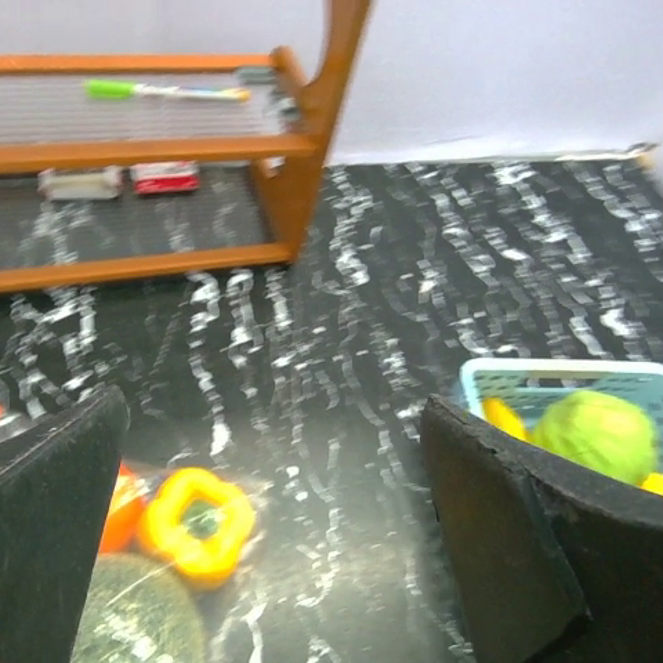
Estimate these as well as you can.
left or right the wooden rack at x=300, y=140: right
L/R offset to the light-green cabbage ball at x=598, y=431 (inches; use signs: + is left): -10.0
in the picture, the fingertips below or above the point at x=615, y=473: above
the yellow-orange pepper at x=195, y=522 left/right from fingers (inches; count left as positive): +2.0
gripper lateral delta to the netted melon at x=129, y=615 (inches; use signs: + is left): +2.9
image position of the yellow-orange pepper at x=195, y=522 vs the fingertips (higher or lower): lower
